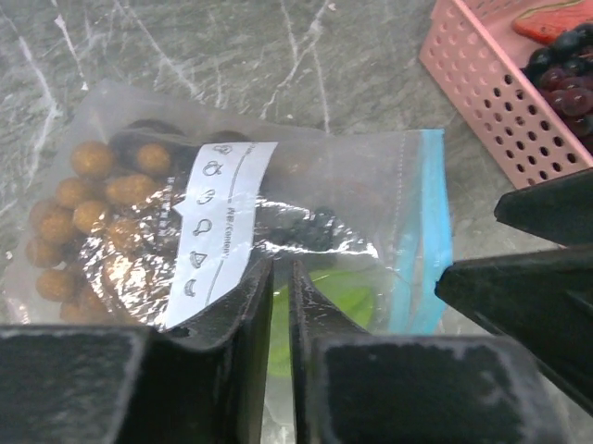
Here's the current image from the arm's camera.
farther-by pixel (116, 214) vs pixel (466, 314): 10.1 cm
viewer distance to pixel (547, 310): 9.6 cm
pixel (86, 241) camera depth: 21.2 cm
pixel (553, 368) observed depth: 9.9 cm
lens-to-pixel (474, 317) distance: 11.1 cm
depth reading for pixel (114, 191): 21.8 cm
